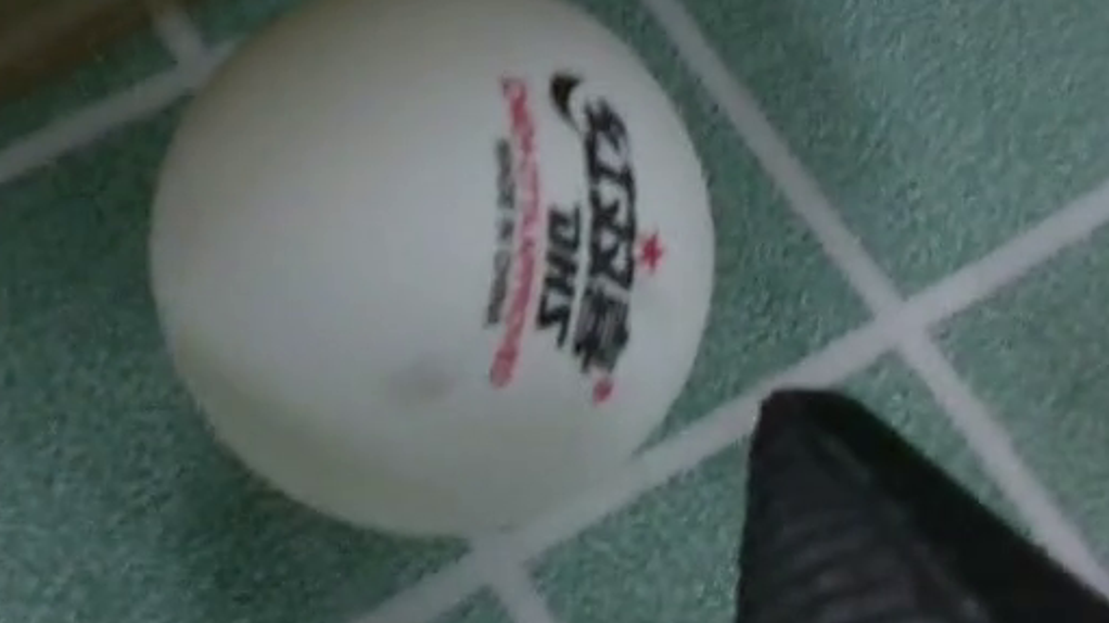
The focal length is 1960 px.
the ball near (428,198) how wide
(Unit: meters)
Approx. 0.037 m

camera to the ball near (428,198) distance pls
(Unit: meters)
Approx. 0.120 m

